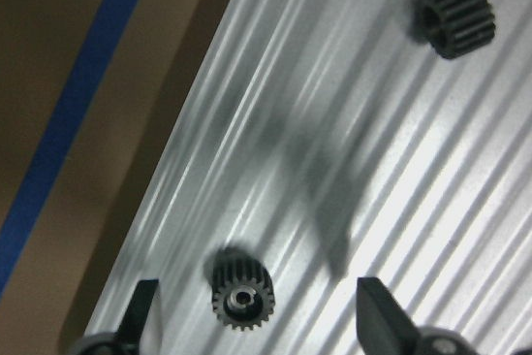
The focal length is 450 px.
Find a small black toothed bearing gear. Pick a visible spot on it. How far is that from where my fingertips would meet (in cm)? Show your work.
Where the fingertips would meet: at (257, 299), depth ≈ 16.0 cm
Small black toothed bearing gear: at (455, 15), depth ≈ 12.5 cm
Forward = object depth − fingertip depth = 12.5 − 16.0 = -3.5 cm
Right of the fingertips ≈ 5.3 cm
Down from the fingertips ≈ -9.2 cm
Total distance = √(forward² + right² + down²) = √((-3.5)² + 5.3² + (-9.2)²) = 11.2 cm
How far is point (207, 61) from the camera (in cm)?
14.5
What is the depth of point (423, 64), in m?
0.14
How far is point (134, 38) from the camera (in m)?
0.14
